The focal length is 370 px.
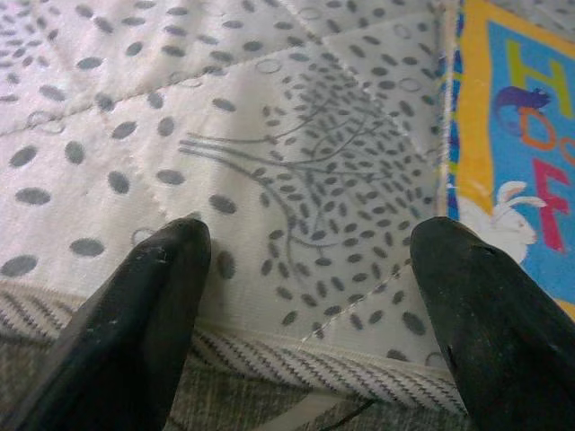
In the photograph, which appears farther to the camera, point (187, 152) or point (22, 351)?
point (187, 152)

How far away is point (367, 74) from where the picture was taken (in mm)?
152

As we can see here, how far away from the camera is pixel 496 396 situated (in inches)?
2.50

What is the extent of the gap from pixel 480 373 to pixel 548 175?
0.108 meters

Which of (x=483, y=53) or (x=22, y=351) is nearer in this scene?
(x=22, y=351)

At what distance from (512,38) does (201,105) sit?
16.3 centimetres

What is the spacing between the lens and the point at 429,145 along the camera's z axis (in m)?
0.140

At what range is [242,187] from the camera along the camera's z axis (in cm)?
11.7

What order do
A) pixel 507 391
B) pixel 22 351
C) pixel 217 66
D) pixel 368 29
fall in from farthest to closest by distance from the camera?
pixel 368 29, pixel 217 66, pixel 22 351, pixel 507 391

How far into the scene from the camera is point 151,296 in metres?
0.062

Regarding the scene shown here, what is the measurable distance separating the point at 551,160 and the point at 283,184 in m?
0.110

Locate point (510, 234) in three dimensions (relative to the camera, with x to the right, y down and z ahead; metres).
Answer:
(0.075, 0.006, 0.123)

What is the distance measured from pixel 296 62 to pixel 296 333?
0.105 metres

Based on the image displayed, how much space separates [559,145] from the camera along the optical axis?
0.496 ft

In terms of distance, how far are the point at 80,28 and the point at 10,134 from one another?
2.02 inches

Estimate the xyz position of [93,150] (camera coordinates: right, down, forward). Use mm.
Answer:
(-61, -21, 113)

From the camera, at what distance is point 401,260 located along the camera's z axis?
0.115 meters

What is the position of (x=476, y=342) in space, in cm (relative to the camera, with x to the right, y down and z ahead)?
(3.5, 2.4, 6.8)

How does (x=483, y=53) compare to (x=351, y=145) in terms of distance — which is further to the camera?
(x=483, y=53)

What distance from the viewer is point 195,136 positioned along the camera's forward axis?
12.1cm

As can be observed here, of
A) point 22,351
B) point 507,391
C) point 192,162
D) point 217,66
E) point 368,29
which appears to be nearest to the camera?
point 507,391

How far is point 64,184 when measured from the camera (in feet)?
0.348

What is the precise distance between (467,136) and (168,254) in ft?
0.407
